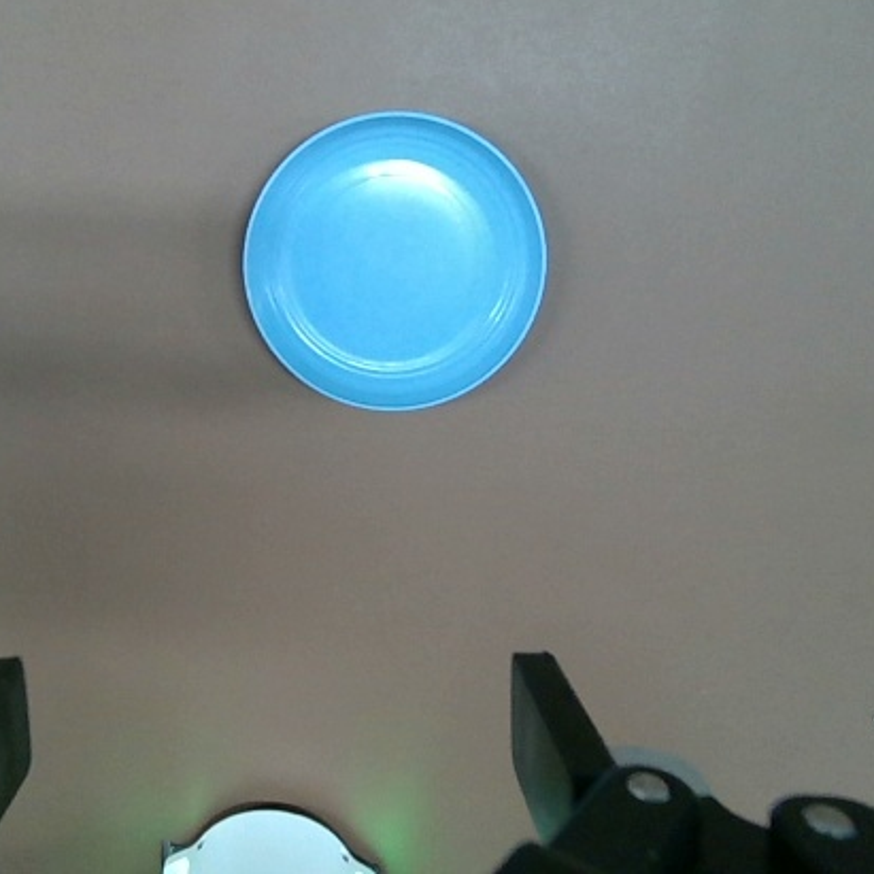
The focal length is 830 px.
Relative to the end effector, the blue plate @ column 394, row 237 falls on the right.
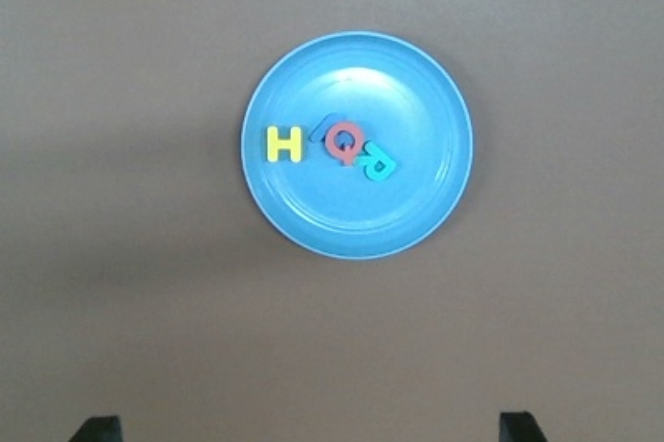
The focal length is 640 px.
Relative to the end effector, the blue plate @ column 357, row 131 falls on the right.
